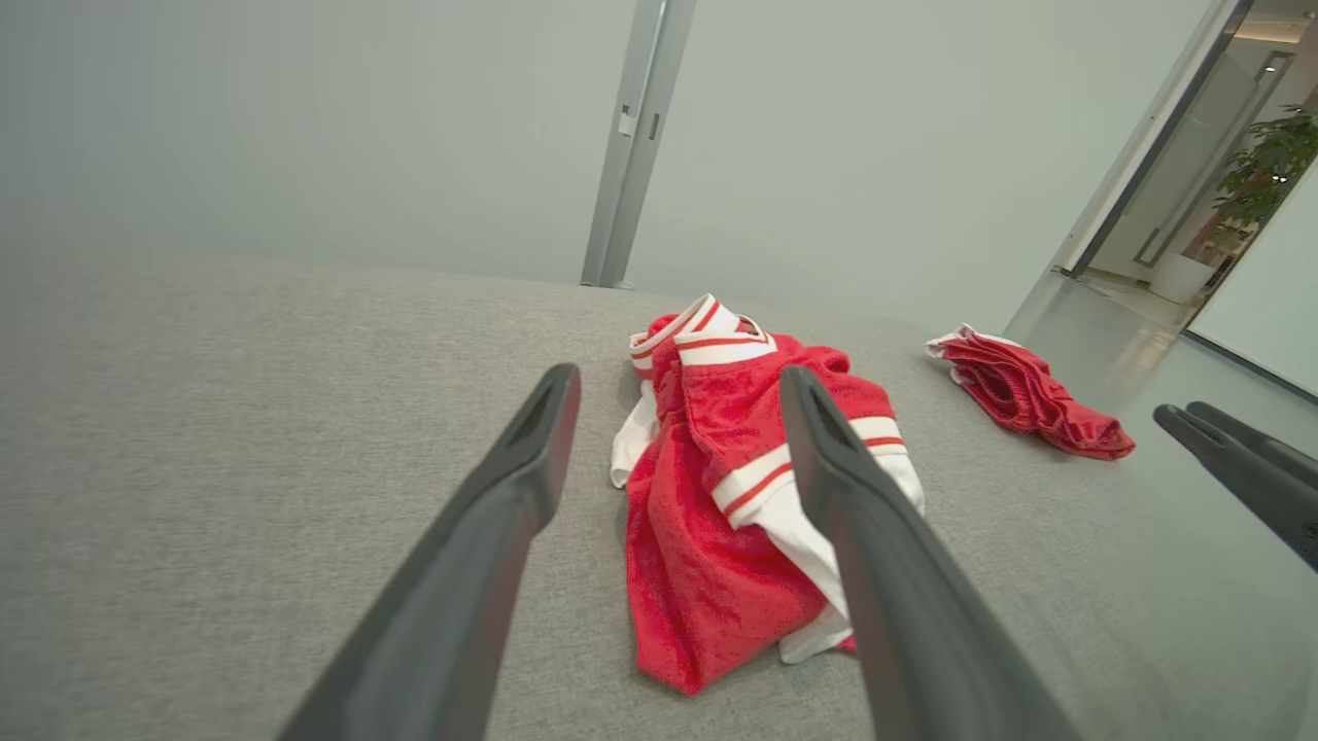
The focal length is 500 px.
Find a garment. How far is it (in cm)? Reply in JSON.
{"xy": [734, 583], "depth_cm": 19.1}
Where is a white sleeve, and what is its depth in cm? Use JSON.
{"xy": [638, 433], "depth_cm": 28.0}
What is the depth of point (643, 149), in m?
0.724
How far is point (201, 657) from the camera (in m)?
0.153
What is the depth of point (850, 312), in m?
1.019
